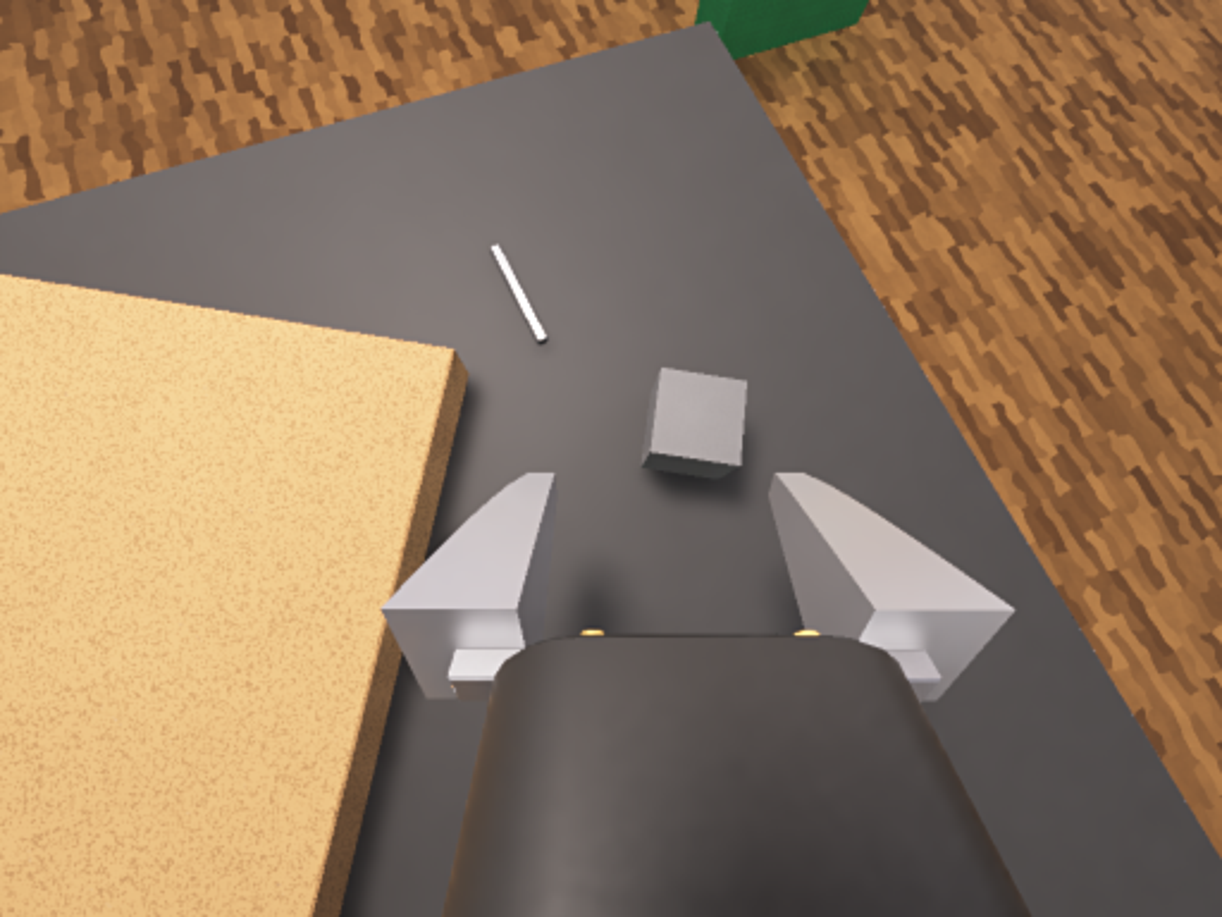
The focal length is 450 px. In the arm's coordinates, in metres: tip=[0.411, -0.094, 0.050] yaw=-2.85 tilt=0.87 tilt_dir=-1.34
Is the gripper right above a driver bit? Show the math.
Driver bit: at (519, 294)
Spot straight below the gripper: (639, 507)
Error right in the image ≈ -0.051 m
Error up in the image ≈ 0.091 m
Image right, in the arm's axes = (cos(yaw), sin(yaw)) = (cos(-2.85), sin(-2.85)) = (-0.958, -0.287)
Image up, in the arm's axes = (-sin(yaw), cos(yaw)) = (0.287, -0.958)
Move = error right · image right + error up · image up = -0.051 · (-0.958, -0.287) + 0.091 · (0.287, -0.958) = (0.075, -0.073) m
Target = tip + move = (0.411, -0.094) + (0.075, -0.073) = (0.486, -0.167) m
Length of the move = √(0.075² + (-0.073)²) = 0.105 m
Lined up (within 0.02 m)? 0.105 ≥ 0.02, so no
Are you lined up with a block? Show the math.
Block: at (695, 423)
Spot straight below the gripper: (639, 507)
Error right in the image ≈ 0.018 m
Error up in the image ≈ 0.027 m
Image right, in the arm's axes = (cos(yaw), sin(yaw)) = (cos(-2.85), sin(-2.85)) = (-0.958, -0.287)
Image up, in the arm's axes = (-sin(yaw), cos(yaw)) = (0.287, -0.958)
Move = error right · image right + error up · image up = 0.018 · (-0.958, -0.287) + 0.027 · (0.287, -0.958) = (-0.009, -0.031) m
Target = tip + move = (0.411, -0.094) + (-0.009, -0.031) = (0.402, -0.125) m
Length of the move = √((-0.009)² + (-0.031)²) = 0.032 m
Lined up (within 0.02 m)? 0.032 ≥ 0.02, so no
